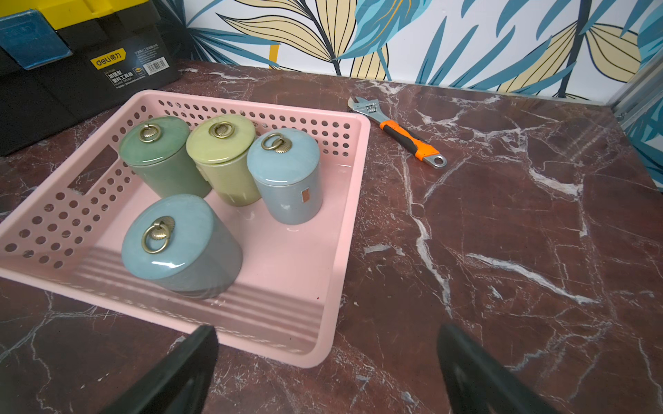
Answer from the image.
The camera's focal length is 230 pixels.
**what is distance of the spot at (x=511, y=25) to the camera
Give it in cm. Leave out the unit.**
39.2

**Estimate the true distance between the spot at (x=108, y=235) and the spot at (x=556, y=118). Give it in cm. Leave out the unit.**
71.0

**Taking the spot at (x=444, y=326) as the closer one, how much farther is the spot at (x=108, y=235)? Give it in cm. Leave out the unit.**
21.9

